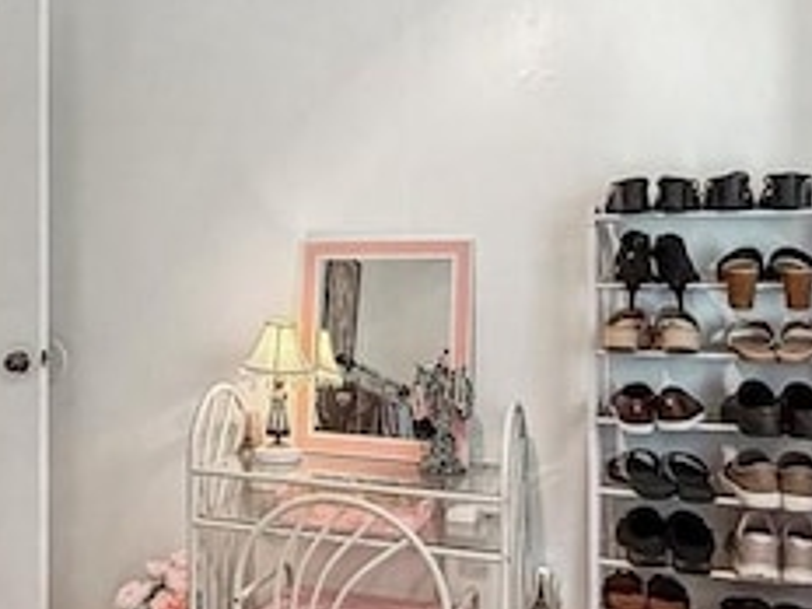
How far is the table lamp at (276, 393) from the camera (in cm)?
227.3
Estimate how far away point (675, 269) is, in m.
1.90
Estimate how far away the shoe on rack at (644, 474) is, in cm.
193.1
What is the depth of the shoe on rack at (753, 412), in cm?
186.0
